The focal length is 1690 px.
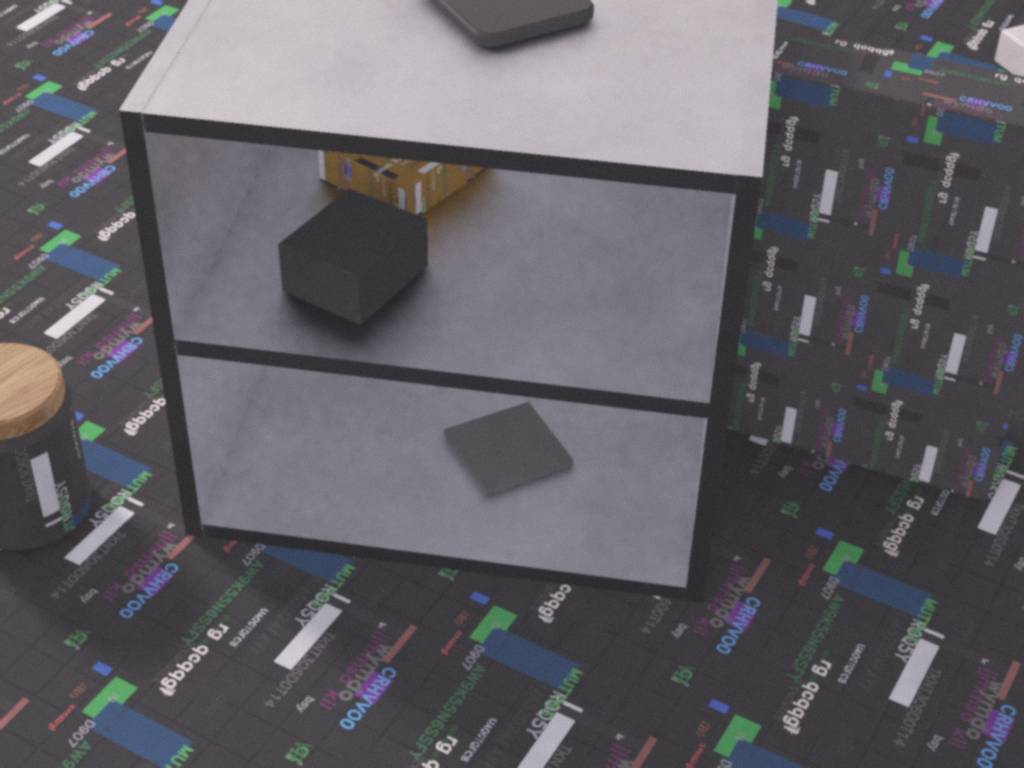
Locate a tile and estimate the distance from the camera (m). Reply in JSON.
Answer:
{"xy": [507, 448], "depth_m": 1.089}

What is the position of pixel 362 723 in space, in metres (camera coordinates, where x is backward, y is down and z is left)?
(-0.942, 0.189, 0.083)

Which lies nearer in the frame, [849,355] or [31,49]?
[849,355]

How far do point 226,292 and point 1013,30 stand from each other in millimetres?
828

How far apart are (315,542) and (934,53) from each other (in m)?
0.795

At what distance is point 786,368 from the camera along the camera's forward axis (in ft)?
3.541

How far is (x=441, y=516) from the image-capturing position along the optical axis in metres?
1.049

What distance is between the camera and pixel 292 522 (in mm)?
1042

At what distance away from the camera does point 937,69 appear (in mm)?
956

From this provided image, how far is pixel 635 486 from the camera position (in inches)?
42.20

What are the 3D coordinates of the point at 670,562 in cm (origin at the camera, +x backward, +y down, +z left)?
(-102.3, 10.8, -9.6)

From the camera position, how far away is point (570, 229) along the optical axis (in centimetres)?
102.9

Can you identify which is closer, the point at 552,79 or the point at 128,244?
the point at 552,79

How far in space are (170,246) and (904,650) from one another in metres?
0.480

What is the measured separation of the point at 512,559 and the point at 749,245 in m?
0.279

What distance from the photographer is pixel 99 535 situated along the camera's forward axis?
41.21 inches

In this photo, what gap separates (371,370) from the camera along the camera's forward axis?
93.5 centimetres

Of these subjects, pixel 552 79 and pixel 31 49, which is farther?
pixel 31 49
